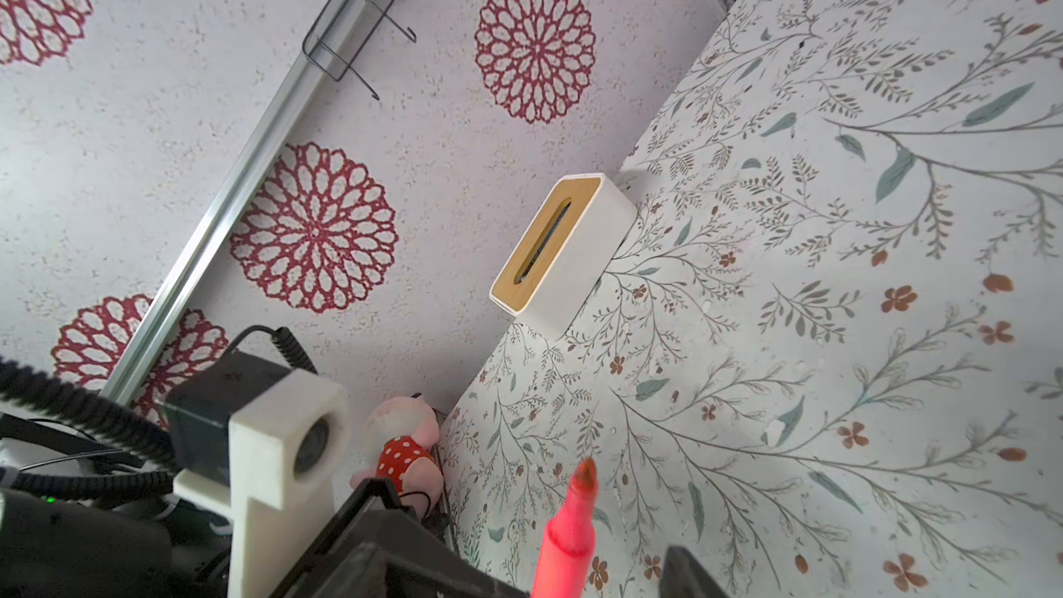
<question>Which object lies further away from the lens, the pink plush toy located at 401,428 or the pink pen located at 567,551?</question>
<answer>The pink plush toy.</answer>
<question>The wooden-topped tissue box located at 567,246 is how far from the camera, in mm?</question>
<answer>474 mm.</answer>
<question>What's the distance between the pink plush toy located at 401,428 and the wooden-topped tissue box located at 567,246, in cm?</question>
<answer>31.5 cm.</answer>
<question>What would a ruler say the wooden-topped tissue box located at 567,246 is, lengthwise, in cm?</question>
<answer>17.4 cm.</answer>
